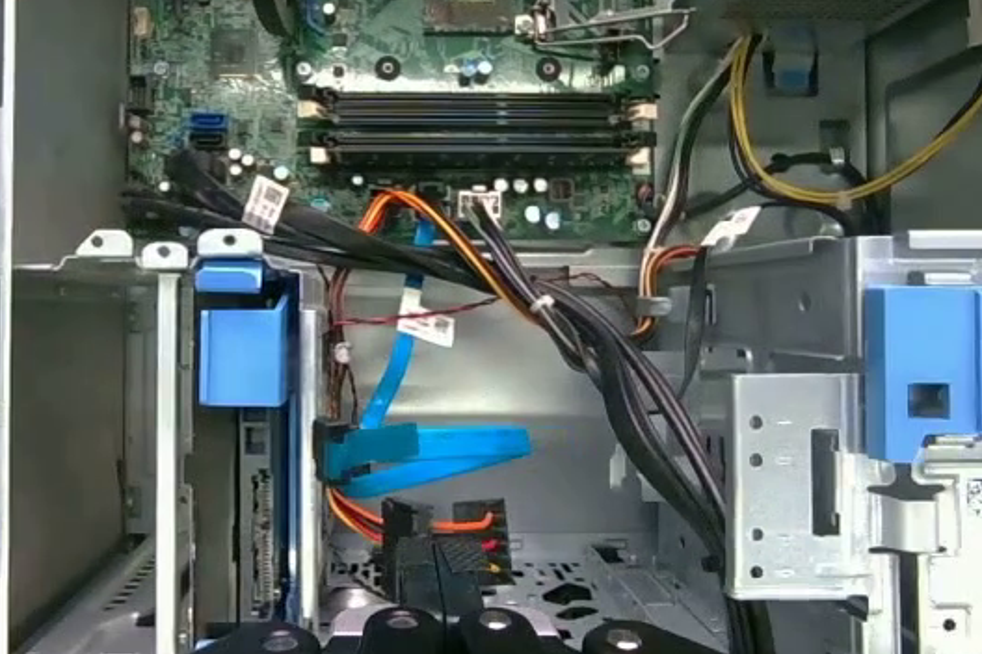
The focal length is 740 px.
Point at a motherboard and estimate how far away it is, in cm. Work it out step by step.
Location: (436, 15)
Opposite edges: (131, 39), (668, 39)
Size in the image = 668 - 131 = 537 px
True size: about 24.5 cm
Depth = focal length * true size / size in the image = 740 * 24.5 / 537 = 33.8 cm
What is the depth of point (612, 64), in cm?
34.1
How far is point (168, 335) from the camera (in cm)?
20.2
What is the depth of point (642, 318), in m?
0.324
